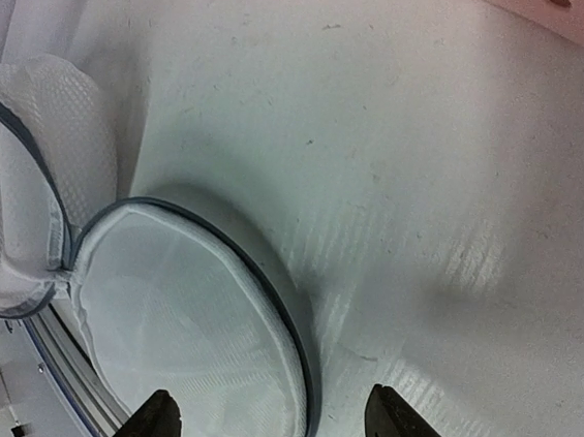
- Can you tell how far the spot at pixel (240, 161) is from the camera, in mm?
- Roughly 142 millimeters from the viewpoint.
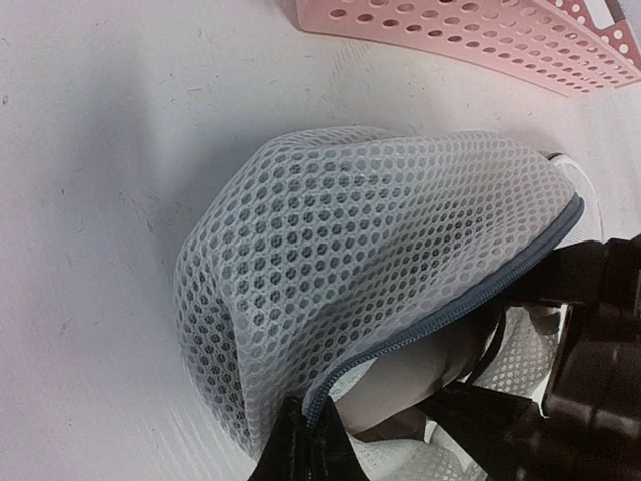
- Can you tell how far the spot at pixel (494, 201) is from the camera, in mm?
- Roughly 98 millimeters from the viewpoint.
